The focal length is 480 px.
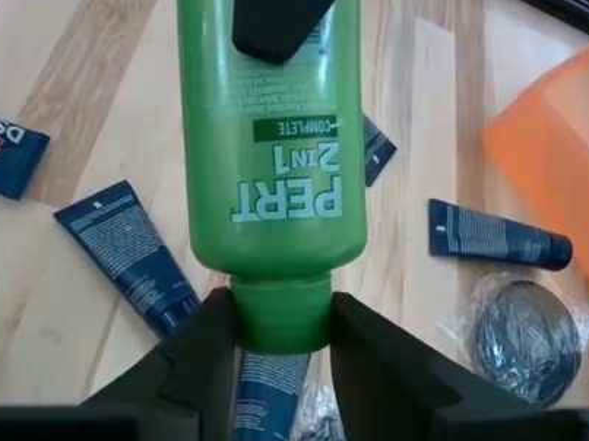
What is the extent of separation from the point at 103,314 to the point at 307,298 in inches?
7.06

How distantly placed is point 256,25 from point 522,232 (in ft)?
1.086

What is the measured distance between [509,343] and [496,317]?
0.019 m

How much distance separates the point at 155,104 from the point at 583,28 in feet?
1.709

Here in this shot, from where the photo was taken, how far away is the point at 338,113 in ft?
0.308

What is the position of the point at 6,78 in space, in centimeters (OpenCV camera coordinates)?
(-17.4, -8.6, 27.0)

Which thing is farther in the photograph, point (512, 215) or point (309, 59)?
point (512, 215)

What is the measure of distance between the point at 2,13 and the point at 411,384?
336 millimetres

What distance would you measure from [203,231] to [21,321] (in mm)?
179

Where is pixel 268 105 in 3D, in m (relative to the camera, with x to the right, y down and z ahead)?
(-0.005, -0.022, 0.091)

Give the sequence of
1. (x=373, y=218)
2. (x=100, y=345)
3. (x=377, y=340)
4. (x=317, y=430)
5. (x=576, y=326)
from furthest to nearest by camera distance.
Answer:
1. (x=576, y=326)
2. (x=373, y=218)
3. (x=317, y=430)
4. (x=100, y=345)
5. (x=377, y=340)

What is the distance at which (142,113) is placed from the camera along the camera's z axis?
0.984 ft

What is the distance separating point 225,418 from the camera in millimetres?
83

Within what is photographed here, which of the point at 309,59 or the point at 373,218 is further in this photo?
the point at 373,218

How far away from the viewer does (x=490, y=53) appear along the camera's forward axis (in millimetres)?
492

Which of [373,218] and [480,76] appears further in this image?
[480,76]

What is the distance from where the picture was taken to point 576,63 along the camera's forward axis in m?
0.413

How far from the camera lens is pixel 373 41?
0.426m

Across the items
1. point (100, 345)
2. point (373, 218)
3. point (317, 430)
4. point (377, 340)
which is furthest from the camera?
point (373, 218)

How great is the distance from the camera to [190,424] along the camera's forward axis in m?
0.054

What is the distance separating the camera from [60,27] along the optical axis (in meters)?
0.300

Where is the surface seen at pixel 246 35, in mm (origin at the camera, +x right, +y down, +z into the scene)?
(-9, -34, 87)

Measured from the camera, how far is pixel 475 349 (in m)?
0.331
